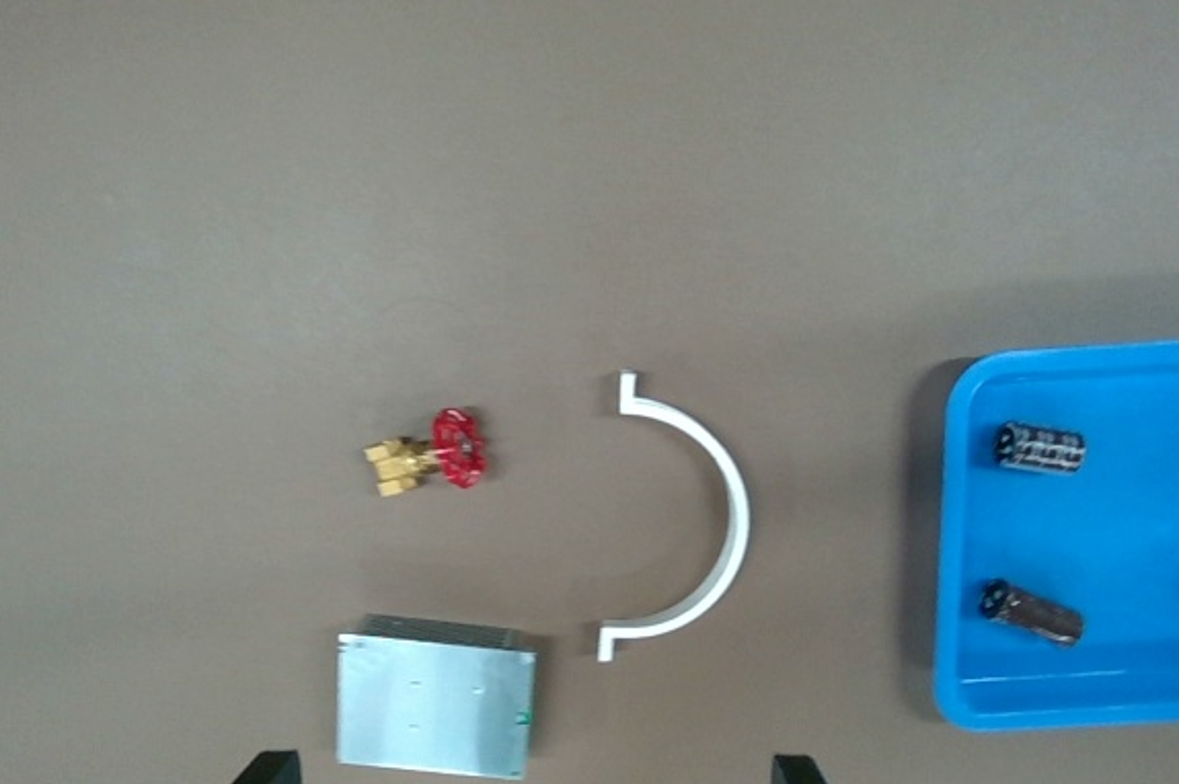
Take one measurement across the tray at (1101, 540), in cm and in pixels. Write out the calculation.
Actual size ≈ 25.7 cm
Edges: (1085, 347), (1085, 723)
Size in pixels = 723 − 347 = 376 px
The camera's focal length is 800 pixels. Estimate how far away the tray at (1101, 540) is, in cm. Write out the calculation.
Distance = focal length × actual size ÷ size in pixels = 800 × 25.7 ÷ 376 = 54.7 cm
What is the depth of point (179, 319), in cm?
51.5
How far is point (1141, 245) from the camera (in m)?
0.504
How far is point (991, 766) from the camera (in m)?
0.592
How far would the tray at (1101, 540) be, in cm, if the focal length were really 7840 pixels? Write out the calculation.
Distance = focal length × actual size ÷ size in pixels = 7840 × 25.7 ÷ 376 = 535.9 cm
